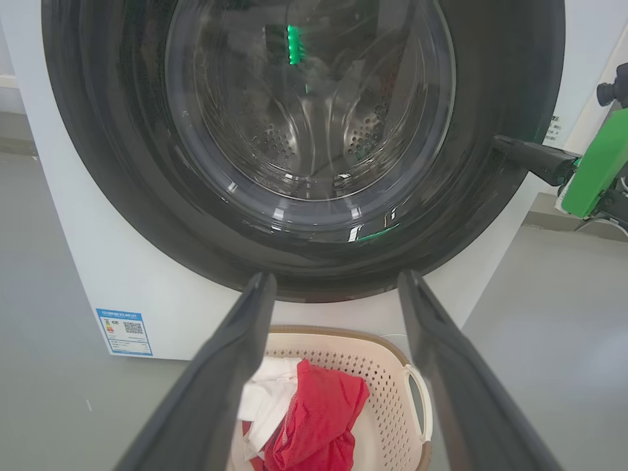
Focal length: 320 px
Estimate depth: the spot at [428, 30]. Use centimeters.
31.8 cm
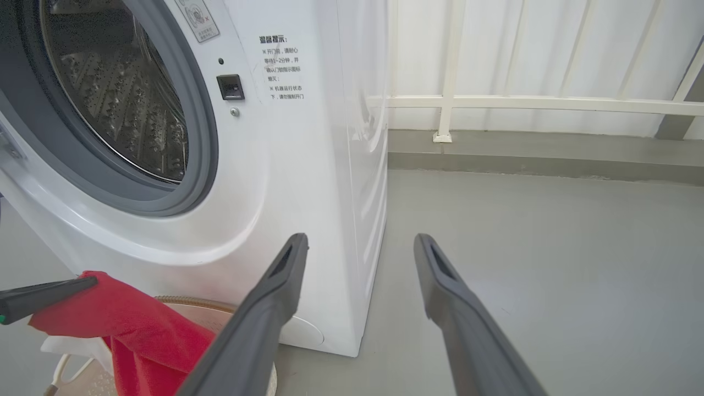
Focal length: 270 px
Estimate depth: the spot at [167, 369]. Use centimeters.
33.5 cm
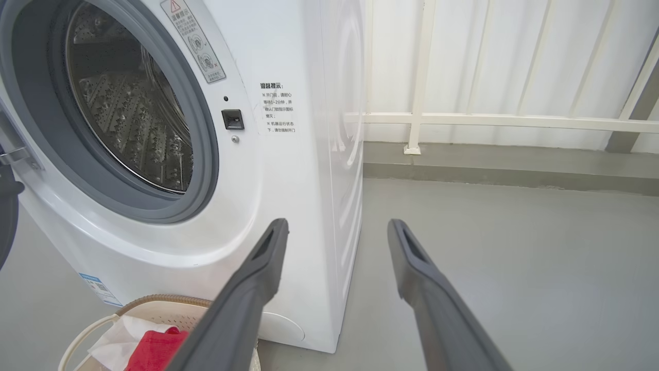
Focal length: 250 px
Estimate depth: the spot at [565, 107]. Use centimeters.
98.3 cm
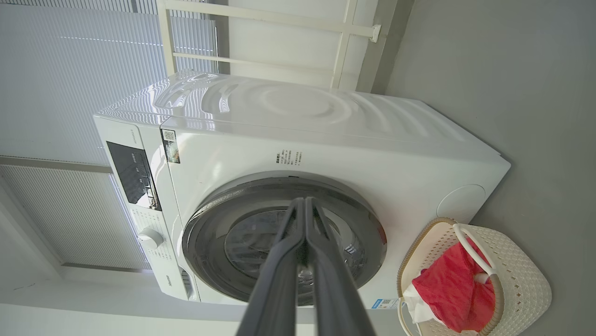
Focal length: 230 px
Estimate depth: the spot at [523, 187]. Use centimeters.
44.6 cm
